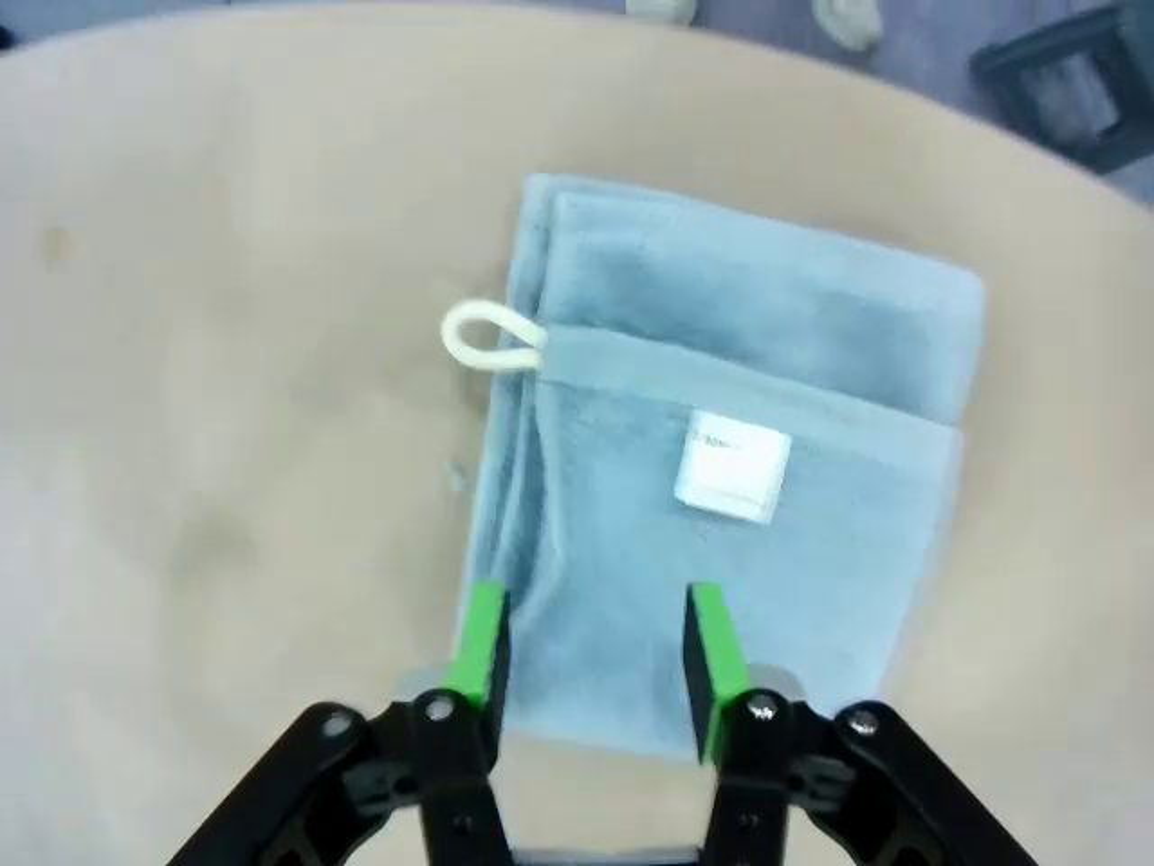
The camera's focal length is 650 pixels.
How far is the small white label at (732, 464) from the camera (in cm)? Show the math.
Real size: about 3.1 cm
Edges: (720, 513), (743, 422)
Apparent size = sqrt((743 - 720)^2 + (513 - 422)^2) = 94 px
Distance = focal length * real size / apparent size = 650 * 3.1 / 94 = 21.4 cm
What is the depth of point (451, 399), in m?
0.229
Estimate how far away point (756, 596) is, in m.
0.227
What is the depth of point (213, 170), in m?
0.210
